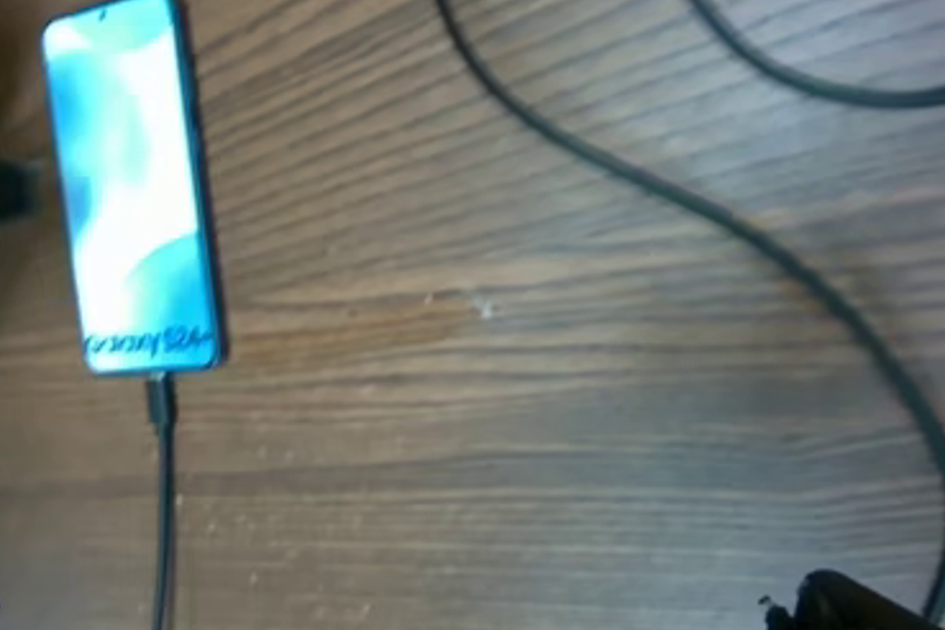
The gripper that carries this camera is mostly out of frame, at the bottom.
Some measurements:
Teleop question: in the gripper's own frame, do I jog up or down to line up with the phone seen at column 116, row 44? up
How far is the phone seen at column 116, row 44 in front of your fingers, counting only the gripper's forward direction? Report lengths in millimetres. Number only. 287
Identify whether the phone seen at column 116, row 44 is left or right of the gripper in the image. left
